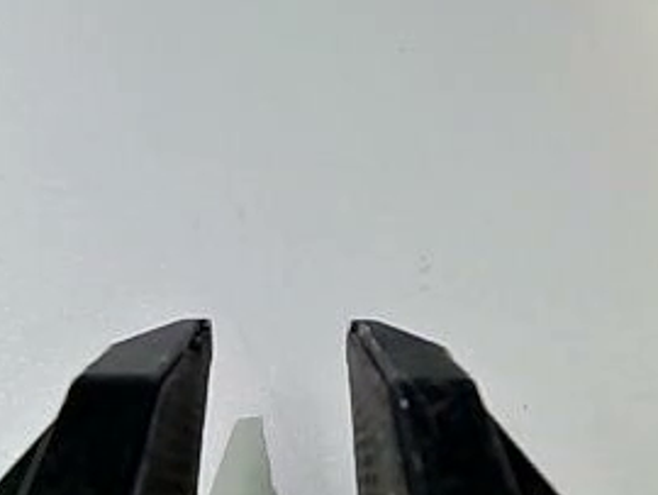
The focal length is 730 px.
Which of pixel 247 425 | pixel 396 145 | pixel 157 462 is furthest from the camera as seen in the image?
pixel 396 145

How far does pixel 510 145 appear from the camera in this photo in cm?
15.7

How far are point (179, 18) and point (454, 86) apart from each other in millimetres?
63

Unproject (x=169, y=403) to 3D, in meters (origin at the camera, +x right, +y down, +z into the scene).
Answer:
(-0.016, 0.016, 0.073)

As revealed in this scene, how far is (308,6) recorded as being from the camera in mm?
176

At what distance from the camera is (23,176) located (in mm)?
138

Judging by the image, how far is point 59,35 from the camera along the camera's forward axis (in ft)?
0.528

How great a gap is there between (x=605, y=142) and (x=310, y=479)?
97mm

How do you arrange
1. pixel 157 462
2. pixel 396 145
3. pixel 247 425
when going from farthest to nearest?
pixel 396 145 → pixel 247 425 → pixel 157 462

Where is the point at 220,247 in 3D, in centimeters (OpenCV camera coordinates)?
(-2.0, 0.0, 13.4)

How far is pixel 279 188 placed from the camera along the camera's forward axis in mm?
144

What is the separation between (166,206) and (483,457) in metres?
0.089

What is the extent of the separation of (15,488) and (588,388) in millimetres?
95

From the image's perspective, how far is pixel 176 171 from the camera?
143mm

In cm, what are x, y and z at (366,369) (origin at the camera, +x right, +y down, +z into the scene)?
(0.5, 1.5, 8.8)

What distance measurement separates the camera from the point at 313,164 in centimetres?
14.8

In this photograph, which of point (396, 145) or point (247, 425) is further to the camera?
point (396, 145)

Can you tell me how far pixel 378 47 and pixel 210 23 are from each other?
0.125 feet

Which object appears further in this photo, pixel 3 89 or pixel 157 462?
pixel 3 89

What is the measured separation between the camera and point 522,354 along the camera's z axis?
12.8cm

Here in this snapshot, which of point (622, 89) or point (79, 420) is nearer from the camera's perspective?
point (79, 420)

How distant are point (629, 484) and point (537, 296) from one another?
0.036m

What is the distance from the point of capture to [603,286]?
13.8 centimetres
